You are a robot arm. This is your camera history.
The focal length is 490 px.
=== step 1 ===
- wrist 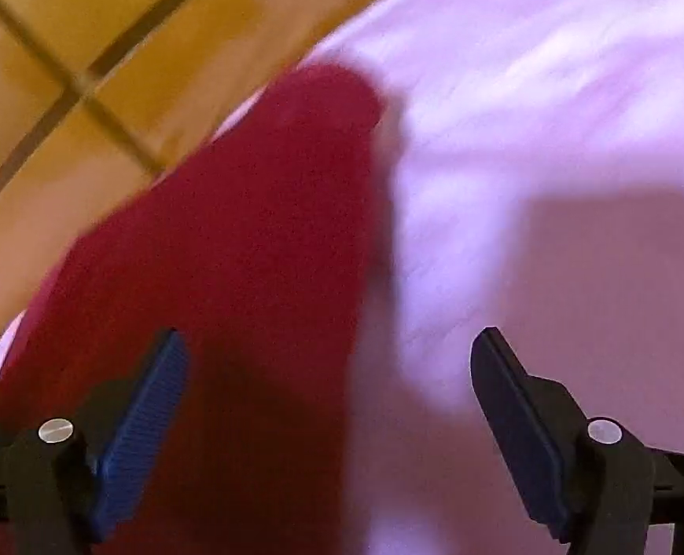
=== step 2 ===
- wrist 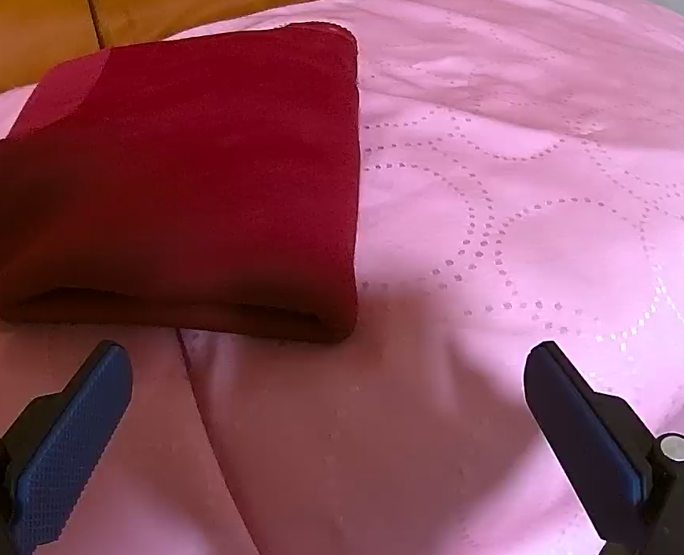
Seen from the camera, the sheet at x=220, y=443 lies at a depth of 21.5 centimeters.
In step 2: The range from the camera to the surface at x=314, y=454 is 21.6 centimeters.
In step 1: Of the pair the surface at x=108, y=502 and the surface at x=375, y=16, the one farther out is the surface at x=375, y=16.
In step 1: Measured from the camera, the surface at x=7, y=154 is 44.1 centimeters away.
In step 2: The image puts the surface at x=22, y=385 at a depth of 21.6 centimeters.
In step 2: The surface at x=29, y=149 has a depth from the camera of 22.4 centimeters.
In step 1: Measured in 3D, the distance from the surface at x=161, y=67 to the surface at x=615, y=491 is 51.0 centimeters.
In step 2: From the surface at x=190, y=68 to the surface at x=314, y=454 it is 28.9 centimeters.
